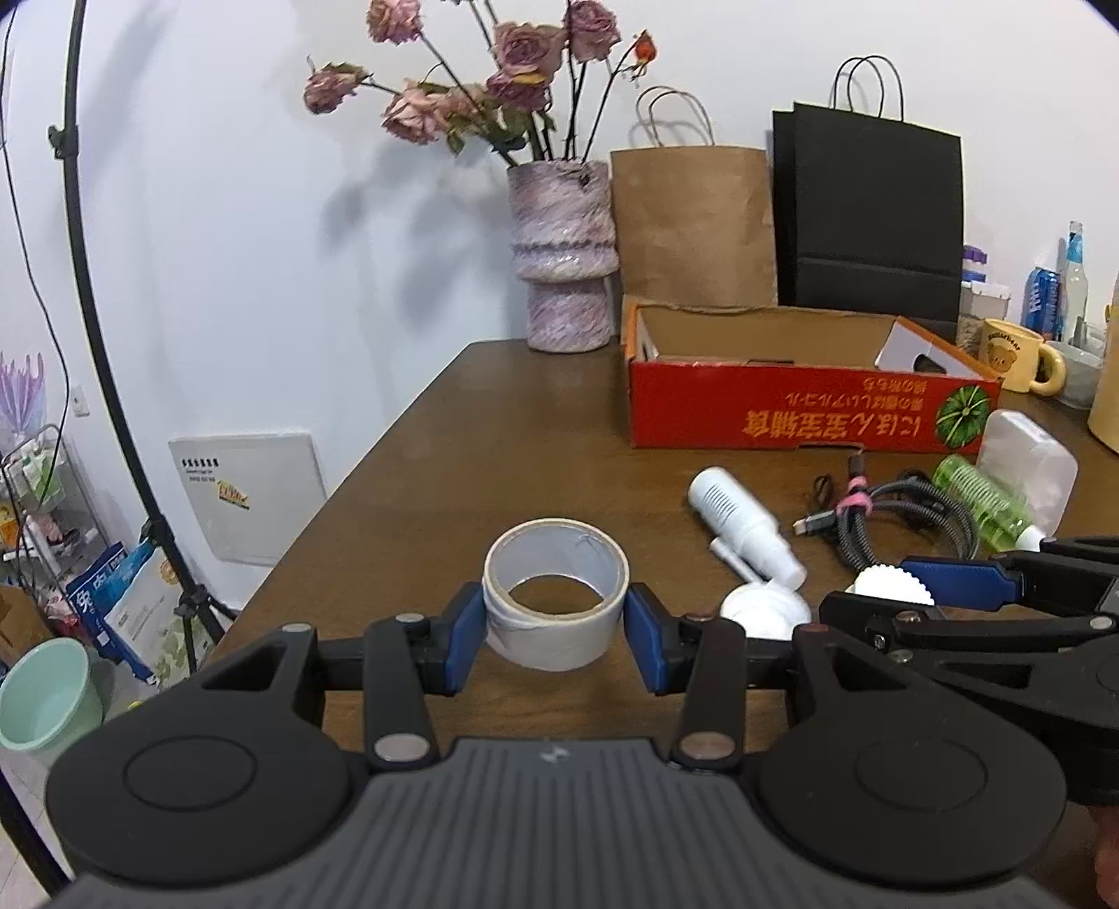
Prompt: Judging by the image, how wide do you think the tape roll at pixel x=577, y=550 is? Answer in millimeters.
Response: Best guess: 41 mm.

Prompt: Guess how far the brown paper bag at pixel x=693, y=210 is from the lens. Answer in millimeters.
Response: About 584 mm from the camera.

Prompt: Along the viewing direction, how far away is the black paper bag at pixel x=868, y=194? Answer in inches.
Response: Depth: 19.4 in.

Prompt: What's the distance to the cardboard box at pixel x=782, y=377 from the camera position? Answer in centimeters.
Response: I'd estimate 35.0 cm.

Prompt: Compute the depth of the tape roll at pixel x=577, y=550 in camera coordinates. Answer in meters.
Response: Close to 0.169 m.

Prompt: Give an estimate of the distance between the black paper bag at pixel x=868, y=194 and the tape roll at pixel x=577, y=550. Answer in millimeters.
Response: I'd say 612 mm.

